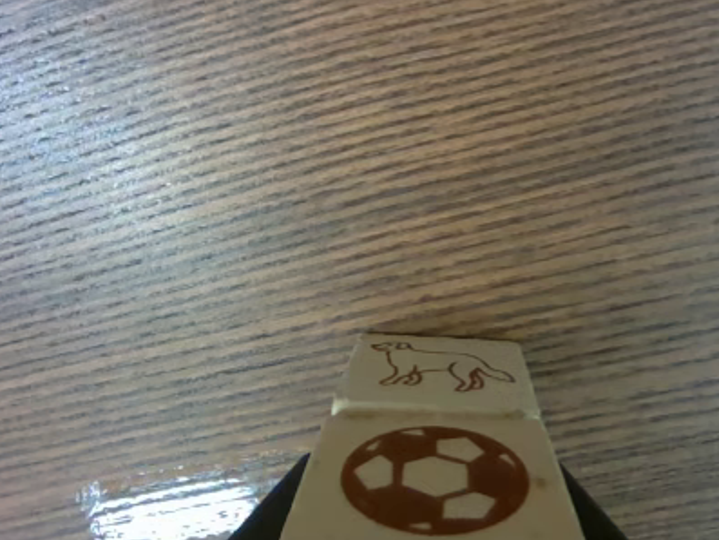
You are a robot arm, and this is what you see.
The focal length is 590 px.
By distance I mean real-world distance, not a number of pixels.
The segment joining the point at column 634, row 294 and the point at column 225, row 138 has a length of 80 mm.
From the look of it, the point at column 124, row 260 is 118 mm from the camera.
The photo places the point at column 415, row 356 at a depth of 105 mm.
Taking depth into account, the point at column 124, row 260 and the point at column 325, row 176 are 43 mm apart.
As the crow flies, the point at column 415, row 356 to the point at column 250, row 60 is 59 mm.
